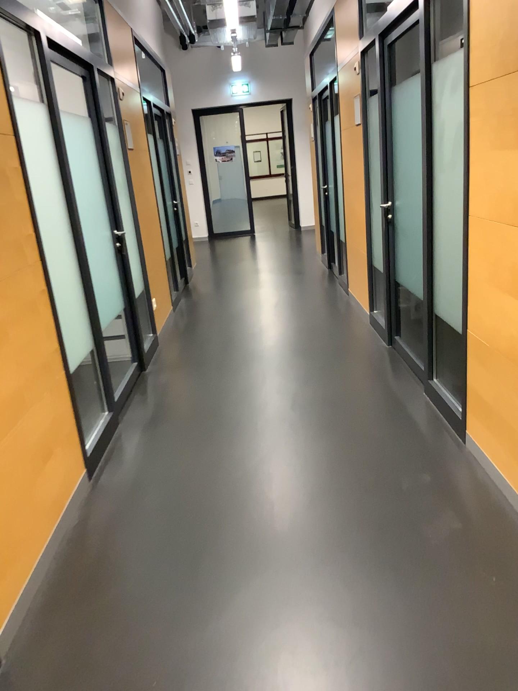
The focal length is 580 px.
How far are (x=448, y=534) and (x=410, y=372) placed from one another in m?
1.60

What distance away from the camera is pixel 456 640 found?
1.67 m

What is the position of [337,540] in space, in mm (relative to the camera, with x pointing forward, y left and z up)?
(2148, -297, -754)

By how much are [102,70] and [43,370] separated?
2.45 metres

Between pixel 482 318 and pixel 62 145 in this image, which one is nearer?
pixel 482 318

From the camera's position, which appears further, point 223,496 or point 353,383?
point 353,383

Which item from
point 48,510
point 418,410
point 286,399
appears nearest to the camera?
point 48,510

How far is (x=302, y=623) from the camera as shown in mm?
1776

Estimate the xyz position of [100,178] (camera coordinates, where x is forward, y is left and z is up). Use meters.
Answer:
(3.75, 1.03, 1.04)

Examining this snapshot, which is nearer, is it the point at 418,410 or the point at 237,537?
the point at 237,537

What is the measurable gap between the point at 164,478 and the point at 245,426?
0.62 metres

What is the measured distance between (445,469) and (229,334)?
8.67ft

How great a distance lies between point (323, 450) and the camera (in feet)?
9.26

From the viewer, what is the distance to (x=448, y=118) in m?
2.67

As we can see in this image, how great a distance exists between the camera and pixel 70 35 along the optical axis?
3150 mm

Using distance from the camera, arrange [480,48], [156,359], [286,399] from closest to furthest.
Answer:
[480,48]
[286,399]
[156,359]

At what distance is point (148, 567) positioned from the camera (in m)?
2.10

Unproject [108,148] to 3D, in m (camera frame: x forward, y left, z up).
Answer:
(3.83, 1.00, 1.26)

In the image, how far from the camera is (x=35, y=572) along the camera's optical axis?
210cm

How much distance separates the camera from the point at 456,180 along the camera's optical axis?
2748 mm

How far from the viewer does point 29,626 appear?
6.17 feet

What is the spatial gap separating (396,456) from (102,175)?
2.57 m

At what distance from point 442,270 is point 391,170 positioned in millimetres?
1162
